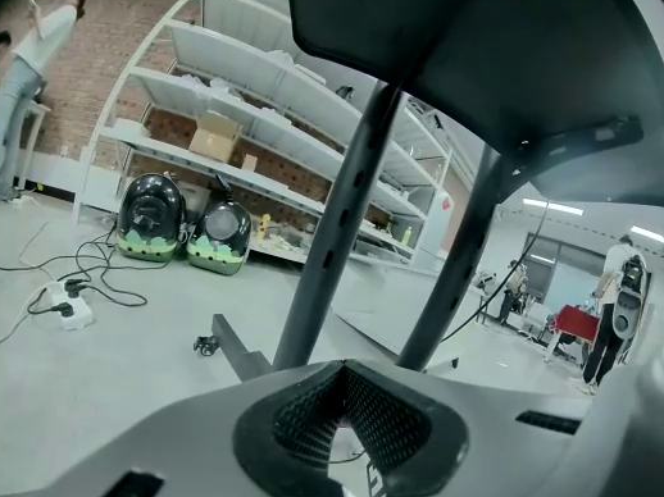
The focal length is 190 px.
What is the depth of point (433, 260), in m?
2.58
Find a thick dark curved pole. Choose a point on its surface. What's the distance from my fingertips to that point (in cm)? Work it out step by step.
Where the fingertips would meet: pixel (351, 354), depth ≈ 11.0 cm
Thick dark curved pole: pixel (349, 199), depth ≈ 21.4 cm
Forward = object depth - fingertip depth = 21.4 - 11.0 = 10.4 cm
Right of the fingertips ≈ 0.4 cm
Down from the fingertips ≈ -13.0 cm
Straight-line distance = √(forward² + right² + down²) = √(10.4² + 0.4² + (-13.0)²) = 16.7 cm
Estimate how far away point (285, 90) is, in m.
1.27
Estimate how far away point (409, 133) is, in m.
1.93
